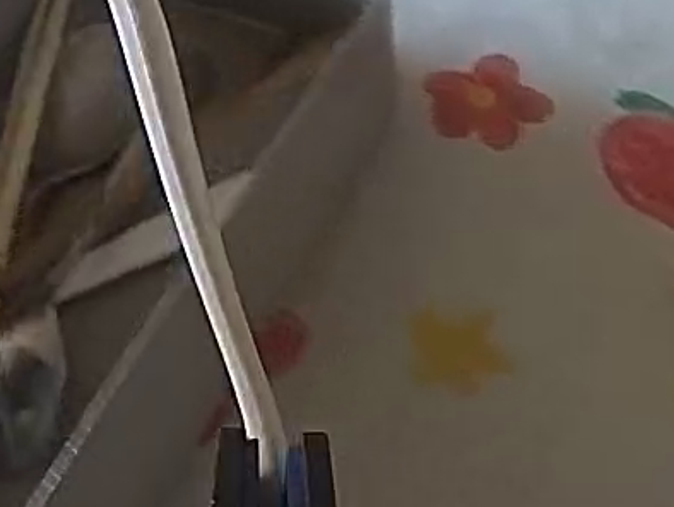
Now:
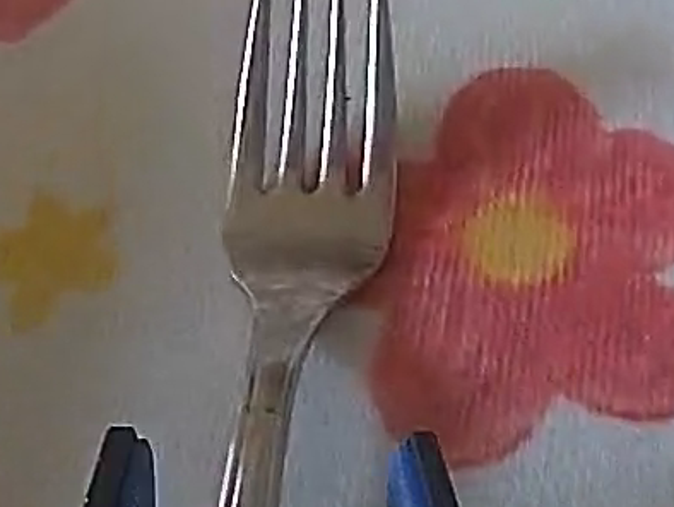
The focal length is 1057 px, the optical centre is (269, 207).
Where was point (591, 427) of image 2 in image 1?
out of view
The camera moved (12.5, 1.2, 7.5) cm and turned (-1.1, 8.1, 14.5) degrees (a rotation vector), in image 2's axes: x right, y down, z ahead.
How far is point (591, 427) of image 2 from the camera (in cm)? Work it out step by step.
In image 1: out of view, so can't triangulate
Estimated depth ~ 14.1 cm
